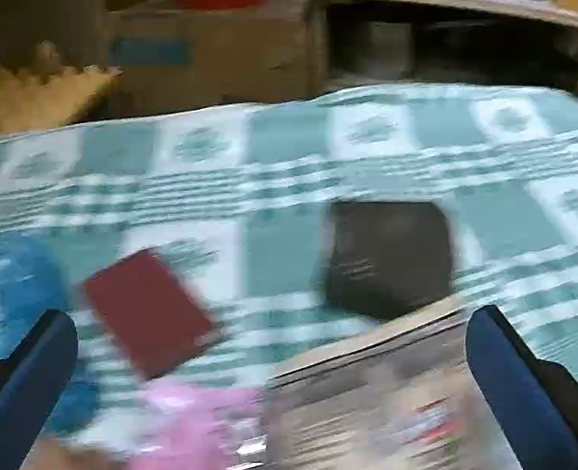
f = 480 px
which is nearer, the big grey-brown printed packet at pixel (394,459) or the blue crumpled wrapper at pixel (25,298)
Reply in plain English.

The big grey-brown printed packet, it seems.

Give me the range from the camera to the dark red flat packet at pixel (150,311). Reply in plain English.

It's 25 cm away.

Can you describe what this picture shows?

A blurry view of a green and white patterned tablecloth with several packets and wrappers lying on it, with boxes behind and gripper fingertips at the edges.

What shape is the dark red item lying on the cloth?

A flat rectangle

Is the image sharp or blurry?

Blurry, as if from motion

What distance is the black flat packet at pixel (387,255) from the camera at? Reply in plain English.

It's about 24 cm away.

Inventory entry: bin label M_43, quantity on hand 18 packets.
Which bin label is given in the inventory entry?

M_43

